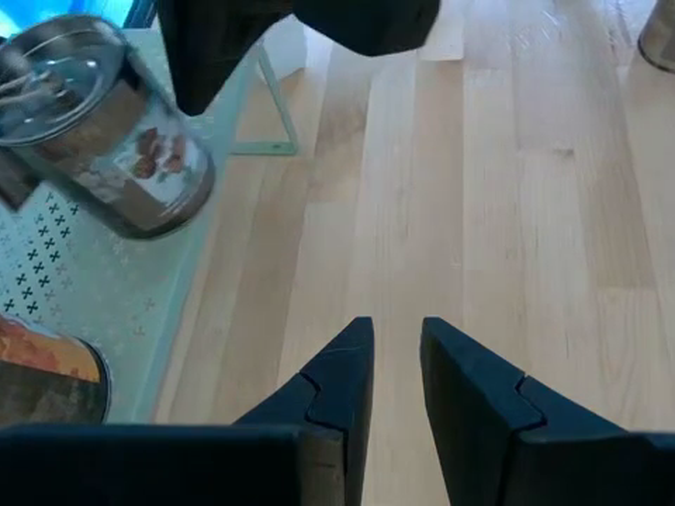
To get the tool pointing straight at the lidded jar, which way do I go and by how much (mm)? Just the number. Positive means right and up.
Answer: -123, 42
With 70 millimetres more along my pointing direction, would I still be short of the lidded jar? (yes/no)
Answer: yes
